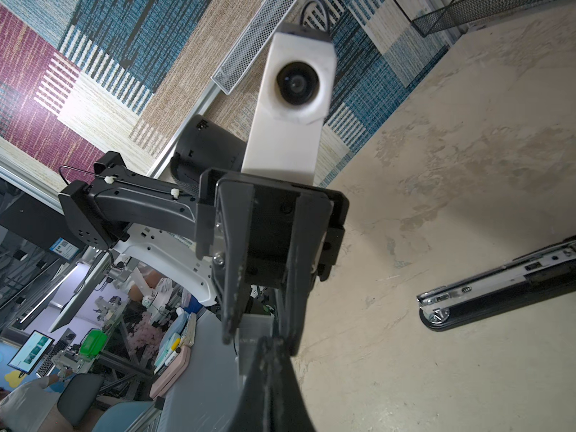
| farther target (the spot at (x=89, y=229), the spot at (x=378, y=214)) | spot at (x=378, y=214) |
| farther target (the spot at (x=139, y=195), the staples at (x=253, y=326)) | spot at (x=139, y=195) |
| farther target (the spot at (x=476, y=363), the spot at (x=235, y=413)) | spot at (x=476, y=363) |
